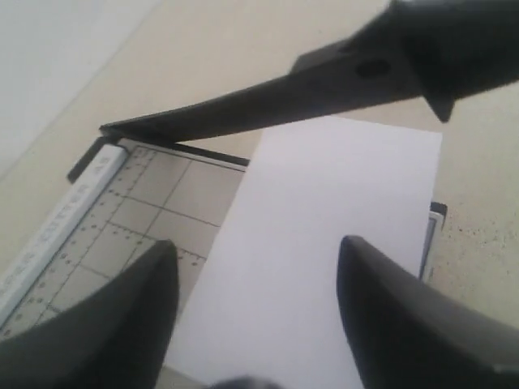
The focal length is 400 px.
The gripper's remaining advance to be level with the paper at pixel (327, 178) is 4.6 inches.
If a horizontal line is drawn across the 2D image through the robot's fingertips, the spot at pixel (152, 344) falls below it.
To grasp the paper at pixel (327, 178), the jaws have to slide right.
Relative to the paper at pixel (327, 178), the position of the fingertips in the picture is lower.
